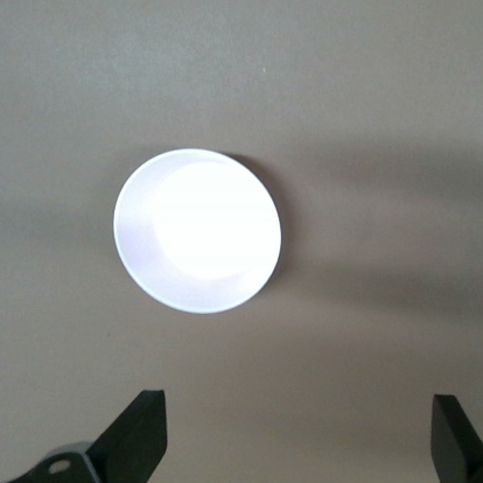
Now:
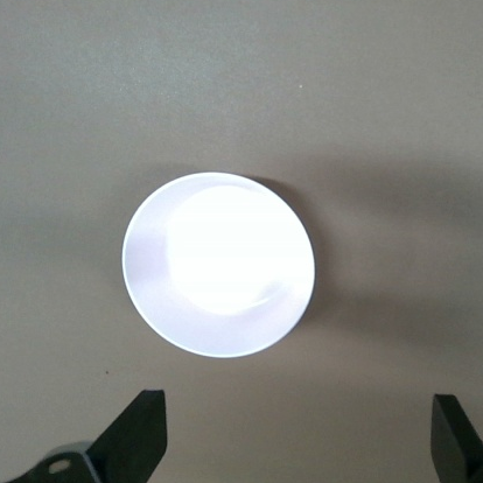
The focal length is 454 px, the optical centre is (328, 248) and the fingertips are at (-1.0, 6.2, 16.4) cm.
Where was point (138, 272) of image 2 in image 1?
[129, 241]
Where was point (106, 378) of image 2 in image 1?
[108, 340]
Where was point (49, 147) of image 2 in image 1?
[45, 135]
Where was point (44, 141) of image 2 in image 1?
[41, 130]
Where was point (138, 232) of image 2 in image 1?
[126, 206]
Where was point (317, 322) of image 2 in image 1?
[291, 281]
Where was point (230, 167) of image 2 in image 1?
[205, 144]
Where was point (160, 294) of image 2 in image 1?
[151, 261]
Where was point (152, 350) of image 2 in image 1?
[147, 311]
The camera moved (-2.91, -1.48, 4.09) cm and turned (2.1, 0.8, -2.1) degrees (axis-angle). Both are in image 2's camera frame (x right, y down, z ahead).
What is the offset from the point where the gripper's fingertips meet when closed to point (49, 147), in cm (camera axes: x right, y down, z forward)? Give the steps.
Same point in image 1: (45, 135)
Lens distortion: small
With the camera's turn undone = (45, 135) rotated by (-2.1, -0.8, 2.1) degrees = (43, 141)
Disparity in x = 43 - 49 = -6 px, too small to triangulate
Depth ≈ 30.8 cm
Right of the camera ≈ -19.1 cm
Down from the camera ≈ -7.0 cm
Offset = (right, down, depth) - fingertips = (-19.1, -7.0, 30.8) - (-1.0, 6.2, 16.4) = (-18.1, -13.2, 14.4) cm
Between the fingers? no
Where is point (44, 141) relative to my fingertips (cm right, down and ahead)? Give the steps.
Same point in image 1: (41, 130)
Lens distortion: small
With the camera's turn undone = (41, 130) rotated by (-2.1, -0.8, 2.1) degrees = (39, 136)
Disparity in x = 39 - 44 = -5 px, too small to triangulate
Depth ≈ 30.7 cm
Right of the camera ≈ -19.4 cm
Down from the camera ≈ -7.3 cm
Offset = (right, down, depth) - fingertips = (-19.4, -7.3, 30.7) - (-1.0, 6.2, 16.4) = (-18.4, -13.5, 14.3) cm
Between the fingers? no
